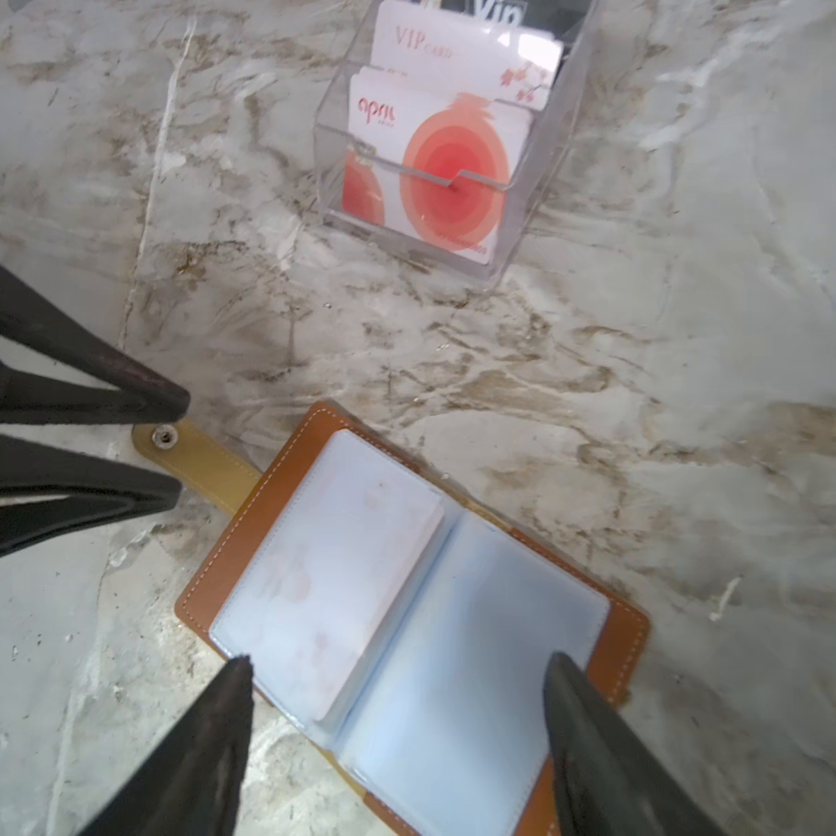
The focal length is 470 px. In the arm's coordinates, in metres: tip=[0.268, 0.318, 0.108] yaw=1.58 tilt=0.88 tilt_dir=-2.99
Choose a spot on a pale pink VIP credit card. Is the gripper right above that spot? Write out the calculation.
Pale pink VIP credit card: at (457, 53)
Spot straight below the gripper: (432, 657)
Gap right in the picture ≈ 0.025 m
Gap up in the picture ≈ 0.230 m
Picture right, in the arm's axes = (cos(yaw), sin(yaw)) = (cos(1.58), sin(1.58)) = (-0.009, 1.000)
Picture up, in the arm's axes = (-sin(yaw), cos(yaw)) = (-1.000, -0.009)
Move = gap right × picture right + gap up × picture up = 0.025 × (-0.009, 1.000) + 0.230 × (-1.000, -0.009) = (-0.230, 0.023) m
New position = tip + move = (0.268, 0.318) + (-0.230, 0.023) = (0.038, 0.341) m
Distance to move = √((-0.230)² + 0.023²) = 0.231 m
Lined up (within 0.02 m)? 0.231 ≥ 0.02, so no
